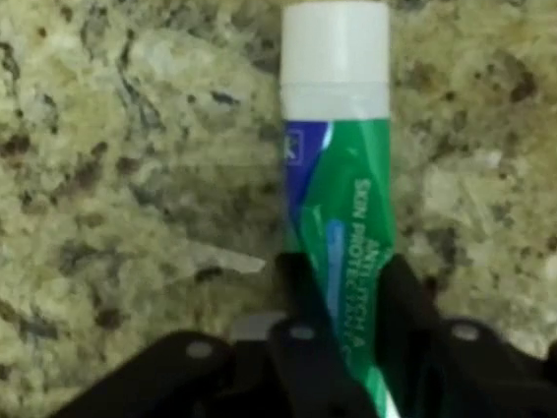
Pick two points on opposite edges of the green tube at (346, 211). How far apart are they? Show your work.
Physical size: about 2.3 cm
Edges: (287, 213), (392, 211)
Size in pixels = sqrt((392 - 287)^2 + (213 - 211)^2) = 105 px
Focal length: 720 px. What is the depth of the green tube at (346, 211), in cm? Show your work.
Depth = focal length * physical size / size in pixels = 720 * 2.3 / 105 = 15.8 cm
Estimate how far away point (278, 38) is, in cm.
18.2
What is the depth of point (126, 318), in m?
0.186
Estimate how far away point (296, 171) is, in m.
0.163
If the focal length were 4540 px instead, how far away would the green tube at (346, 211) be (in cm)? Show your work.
Depth = focal length * physical size / size in pixels = 4540 * 2.3 / 105 = 99.4 cm
